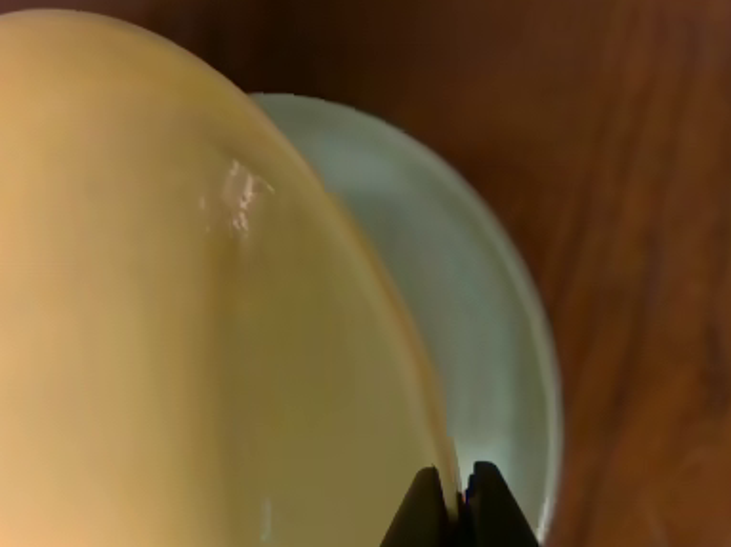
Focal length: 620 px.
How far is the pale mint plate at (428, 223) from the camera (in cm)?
17.5
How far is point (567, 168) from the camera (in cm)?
17.7
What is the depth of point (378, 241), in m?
0.181
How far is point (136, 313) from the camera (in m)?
0.130
